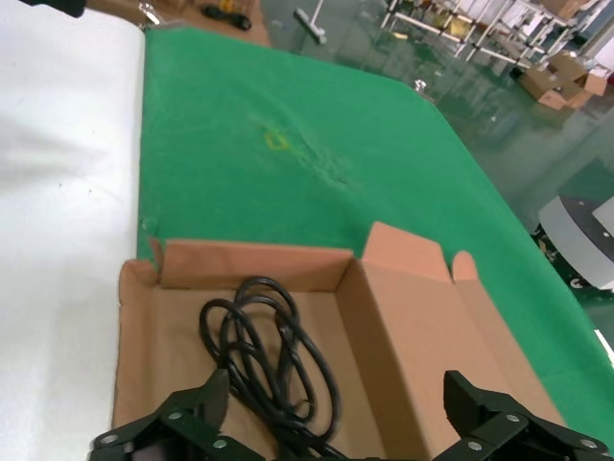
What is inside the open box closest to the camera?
A coiled black cable.
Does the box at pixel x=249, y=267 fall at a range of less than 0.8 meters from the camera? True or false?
true
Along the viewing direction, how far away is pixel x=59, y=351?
about 0.271 meters
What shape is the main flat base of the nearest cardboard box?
The base of the box looks rectangular.
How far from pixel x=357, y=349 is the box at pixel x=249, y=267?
about 0.126 meters
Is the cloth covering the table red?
No, it's green.
